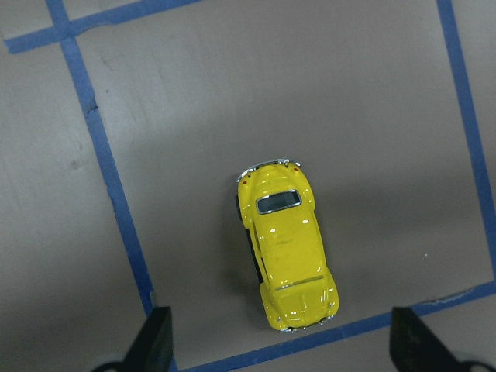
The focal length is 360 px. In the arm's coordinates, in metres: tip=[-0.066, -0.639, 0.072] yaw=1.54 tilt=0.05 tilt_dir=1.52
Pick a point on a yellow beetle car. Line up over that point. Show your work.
Yellow beetle car: at (274, 199)
Where the gripper would land: (267, 277)
Offset right in the image ≈ 0.005 m
Offset up in the image ≈ 0.045 m
Image right, in the arm's axes = (cos(yaw), sin(yaw)) = (cos(1.54), sin(1.54)) = (0.031, 1.000)
Image up, in the arm's axes = (-sin(yaw), cos(yaw)) = (-1.000, 0.031)
Move = offset right · image right + offset up · image up = 0.005 · (0.031, 1.000) + 0.045 · (-1.000, 0.031) = (-0.045, 0.006) m
Goal = tip + move = (-0.066, -0.639) + (-0.045, 0.006) = (-0.111, -0.633) m
Length of the move = √((-0.045)² + 0.006²) = 0.045 m
Lined up already (within 0.02 m)? 0.045 ≥ 0.02, so no
